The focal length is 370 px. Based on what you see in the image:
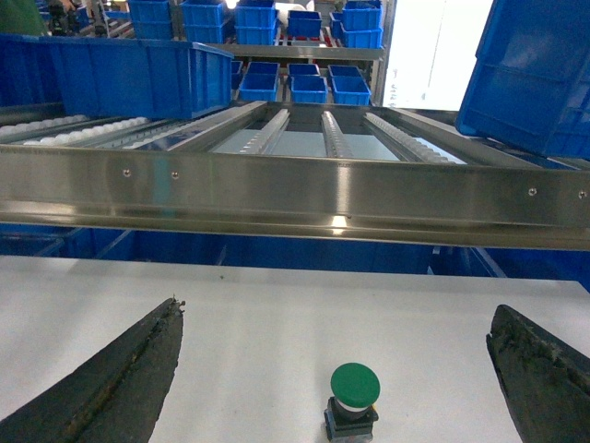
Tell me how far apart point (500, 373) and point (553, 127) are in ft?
1.63

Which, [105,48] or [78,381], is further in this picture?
[105,48]

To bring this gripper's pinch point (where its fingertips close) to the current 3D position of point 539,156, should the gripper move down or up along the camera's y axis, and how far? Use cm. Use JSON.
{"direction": "up", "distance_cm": 12.3}

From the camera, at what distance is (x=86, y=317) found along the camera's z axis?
16.84 inches

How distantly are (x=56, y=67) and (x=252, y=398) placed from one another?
903 millimetres

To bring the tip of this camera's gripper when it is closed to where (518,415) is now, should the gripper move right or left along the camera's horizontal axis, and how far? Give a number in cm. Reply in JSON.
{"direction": "right", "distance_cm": 4.3}

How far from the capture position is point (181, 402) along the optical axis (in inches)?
13.34

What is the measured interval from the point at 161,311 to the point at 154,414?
0.02 metres

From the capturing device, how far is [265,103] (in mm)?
1200

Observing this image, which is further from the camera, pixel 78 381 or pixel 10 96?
pixel 10 96

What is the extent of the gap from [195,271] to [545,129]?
506 mm

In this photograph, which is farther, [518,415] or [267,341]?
[267,341]

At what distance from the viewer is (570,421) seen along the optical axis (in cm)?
7.4

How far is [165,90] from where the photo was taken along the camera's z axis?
86.9cm

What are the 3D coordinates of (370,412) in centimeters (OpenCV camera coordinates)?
(5.4, 14.5, 28.9)

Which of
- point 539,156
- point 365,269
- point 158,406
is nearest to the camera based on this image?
point 158,406

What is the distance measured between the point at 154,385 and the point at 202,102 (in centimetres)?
97.2

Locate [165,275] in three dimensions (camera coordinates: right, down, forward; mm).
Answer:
(-184, 63, 498)

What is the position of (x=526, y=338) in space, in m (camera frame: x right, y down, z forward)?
(0.053, 0.026, 0.086)

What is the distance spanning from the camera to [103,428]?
6.5 cm

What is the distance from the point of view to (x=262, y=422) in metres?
0.33

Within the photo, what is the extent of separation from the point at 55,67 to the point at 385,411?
0.99m

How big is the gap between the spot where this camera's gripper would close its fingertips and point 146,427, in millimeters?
52

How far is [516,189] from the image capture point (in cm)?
42.0

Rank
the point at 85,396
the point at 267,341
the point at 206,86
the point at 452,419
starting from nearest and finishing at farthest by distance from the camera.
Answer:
the point at 85,396 → the point at 452,419 → the point at 267,341 → the point at 206,86

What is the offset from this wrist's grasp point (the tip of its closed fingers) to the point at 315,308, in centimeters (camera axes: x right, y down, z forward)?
(0.8, 7.6, 35.3)

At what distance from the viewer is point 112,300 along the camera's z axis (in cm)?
45.5
